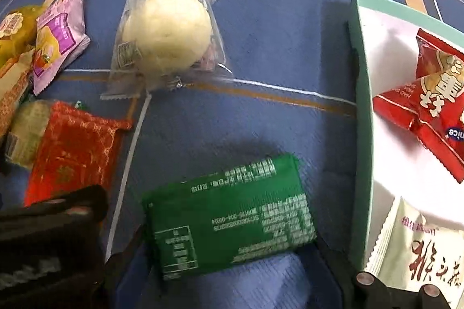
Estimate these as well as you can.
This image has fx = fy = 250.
To centre the red packet at (80, 144) in the photo, should the camera be panned right or left? -> left
In pixel coordinates with the origin at the top-left and y increasing downward, which has the smaller y value: the red packet at (80, 144) or the green snack packet at (213, 222)? -> the red packet
To put the red packet at (80, 144) at the image centre by turning the camera, should the camera turn right or left? -> left
